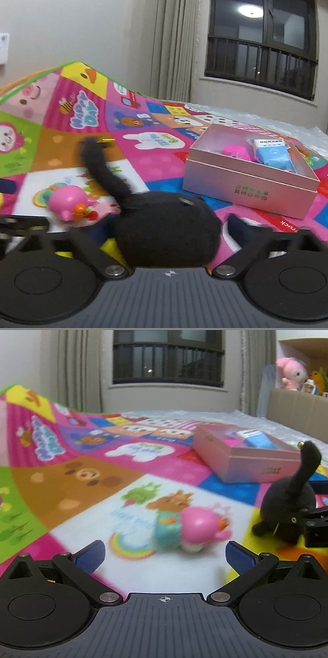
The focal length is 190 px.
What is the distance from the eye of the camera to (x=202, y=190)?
267 millimetres

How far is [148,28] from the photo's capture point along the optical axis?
1718mm

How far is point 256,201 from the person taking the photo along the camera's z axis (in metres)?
0.239

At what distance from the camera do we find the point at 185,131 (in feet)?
1.896

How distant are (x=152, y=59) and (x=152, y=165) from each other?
207.3 centimetres

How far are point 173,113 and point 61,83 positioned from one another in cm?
48.6

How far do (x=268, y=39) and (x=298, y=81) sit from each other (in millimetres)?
614

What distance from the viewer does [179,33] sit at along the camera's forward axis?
178.1cm

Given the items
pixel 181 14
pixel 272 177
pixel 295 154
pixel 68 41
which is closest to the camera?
pixel 272 177

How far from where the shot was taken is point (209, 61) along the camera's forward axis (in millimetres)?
1958

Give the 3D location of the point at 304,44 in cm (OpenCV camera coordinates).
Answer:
(168.1, -147.4, 144.1)

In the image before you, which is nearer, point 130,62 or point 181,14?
point 130,62

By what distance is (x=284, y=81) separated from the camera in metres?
1.749

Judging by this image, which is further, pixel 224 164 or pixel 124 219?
pixel 224 164

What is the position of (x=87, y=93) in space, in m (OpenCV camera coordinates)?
(-0.256, -0.236, 0.558)

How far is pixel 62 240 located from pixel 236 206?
0.232 metres

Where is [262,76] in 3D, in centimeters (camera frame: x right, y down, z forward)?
(115.1, -105.1, 183.6)

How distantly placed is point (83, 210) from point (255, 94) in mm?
2192

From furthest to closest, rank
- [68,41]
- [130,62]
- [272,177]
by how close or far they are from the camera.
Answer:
[130,62]
[68,41]
[272,177]

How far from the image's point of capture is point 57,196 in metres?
0.177

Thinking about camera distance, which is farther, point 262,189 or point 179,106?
point 179,106

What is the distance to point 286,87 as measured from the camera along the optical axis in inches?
69.32

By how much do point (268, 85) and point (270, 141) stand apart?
1993mm
